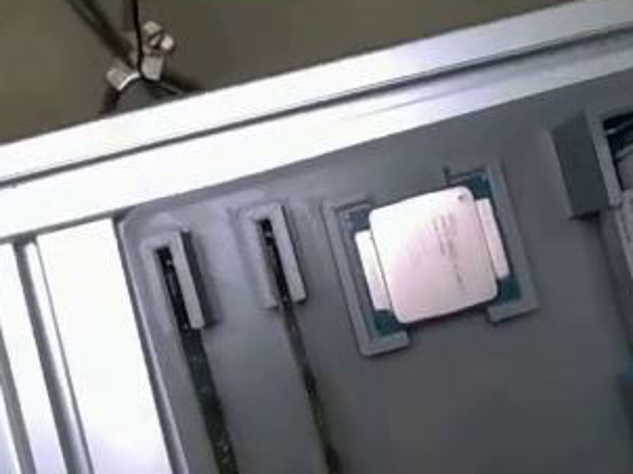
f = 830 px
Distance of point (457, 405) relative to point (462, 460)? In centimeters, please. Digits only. 2.0
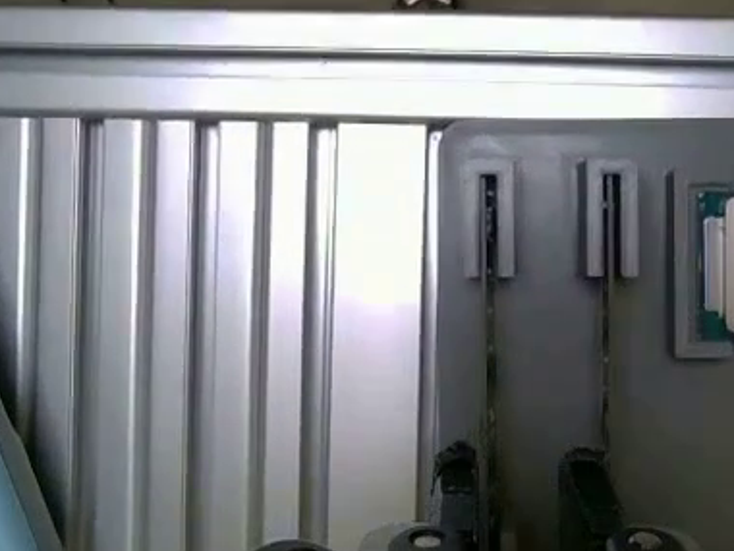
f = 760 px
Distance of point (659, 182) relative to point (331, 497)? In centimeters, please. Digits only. 15.0
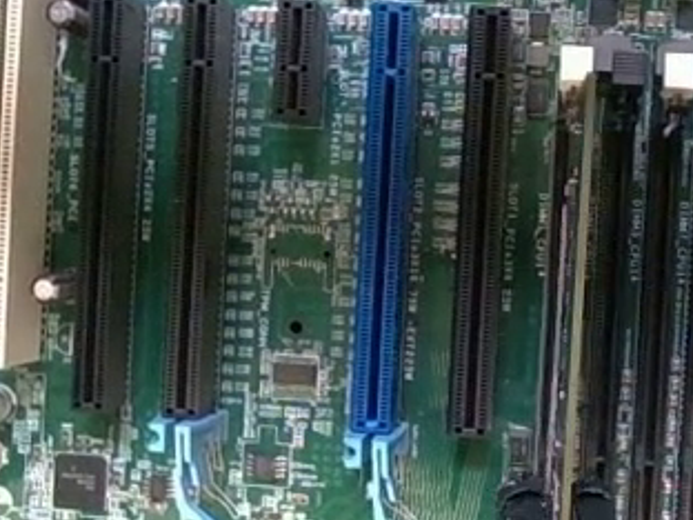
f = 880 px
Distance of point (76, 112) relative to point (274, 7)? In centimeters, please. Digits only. 5.0
